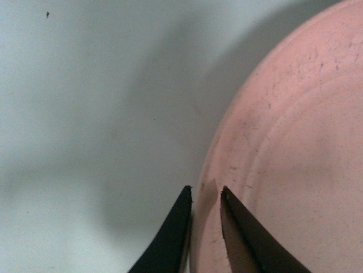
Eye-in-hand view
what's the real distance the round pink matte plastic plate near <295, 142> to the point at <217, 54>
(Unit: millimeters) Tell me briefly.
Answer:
Estimated: 59 mm.
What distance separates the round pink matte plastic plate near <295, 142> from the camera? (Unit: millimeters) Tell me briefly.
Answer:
It's 110 mm away.
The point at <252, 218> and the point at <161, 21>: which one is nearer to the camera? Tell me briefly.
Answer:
Should be the point at <252, 218>.
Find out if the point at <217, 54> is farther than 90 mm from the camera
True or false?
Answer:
true
